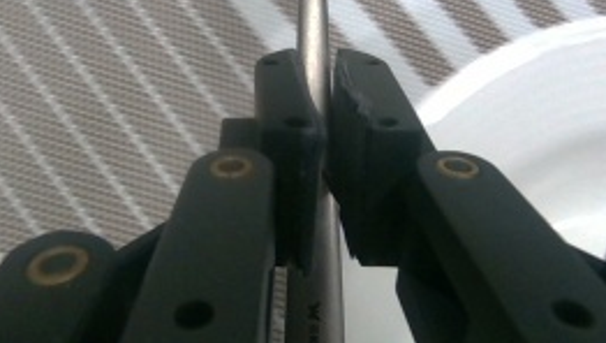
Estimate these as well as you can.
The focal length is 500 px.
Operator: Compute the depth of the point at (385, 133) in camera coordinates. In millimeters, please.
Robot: Approx. 81 millimeters
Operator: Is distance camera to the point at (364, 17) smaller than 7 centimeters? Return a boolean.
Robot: False
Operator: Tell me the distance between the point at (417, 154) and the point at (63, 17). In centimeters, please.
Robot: Approx. 11.9 centimeters
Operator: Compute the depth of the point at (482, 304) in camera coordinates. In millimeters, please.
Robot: Approx. 60 millimeters
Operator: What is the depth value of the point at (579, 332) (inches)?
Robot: Approx. 2.1 inches
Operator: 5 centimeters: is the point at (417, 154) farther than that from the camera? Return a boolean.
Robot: True
